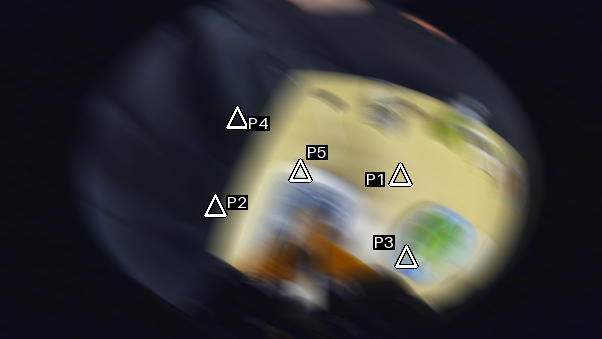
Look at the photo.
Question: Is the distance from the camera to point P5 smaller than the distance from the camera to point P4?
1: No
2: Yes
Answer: 2

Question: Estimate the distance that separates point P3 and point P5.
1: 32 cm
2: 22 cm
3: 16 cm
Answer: 1

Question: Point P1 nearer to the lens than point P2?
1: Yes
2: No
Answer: 1

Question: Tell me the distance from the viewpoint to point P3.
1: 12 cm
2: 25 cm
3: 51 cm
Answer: 2

